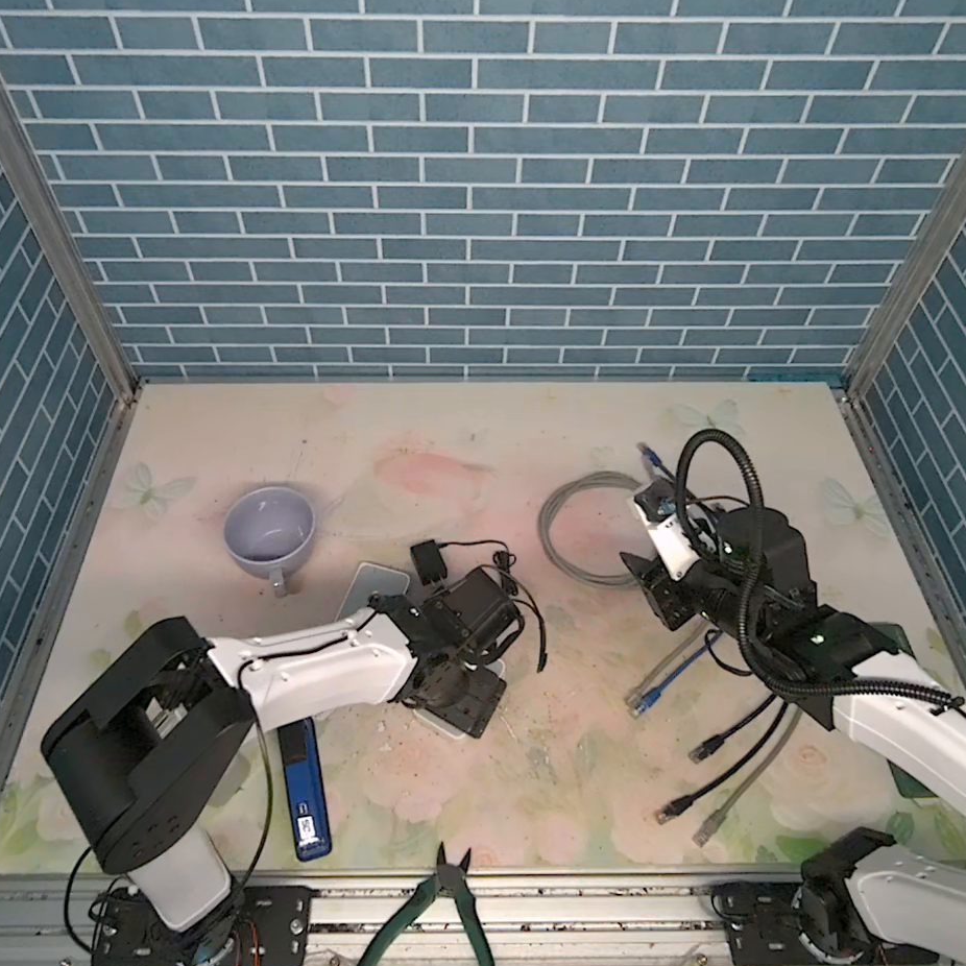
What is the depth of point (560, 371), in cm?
127.7
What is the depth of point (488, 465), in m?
1.140
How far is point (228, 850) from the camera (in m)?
0.801
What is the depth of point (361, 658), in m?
0.578
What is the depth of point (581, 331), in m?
1.201
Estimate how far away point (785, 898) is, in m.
0.768
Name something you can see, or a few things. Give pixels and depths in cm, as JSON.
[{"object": "green handled pliers", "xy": [448, 875], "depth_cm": 78.0}]
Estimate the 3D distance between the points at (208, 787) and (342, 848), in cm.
38.7
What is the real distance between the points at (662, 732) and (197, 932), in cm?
51.9
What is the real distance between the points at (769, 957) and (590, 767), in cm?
23.5
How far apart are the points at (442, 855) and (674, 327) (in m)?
0.812
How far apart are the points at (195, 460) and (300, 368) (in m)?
0.239
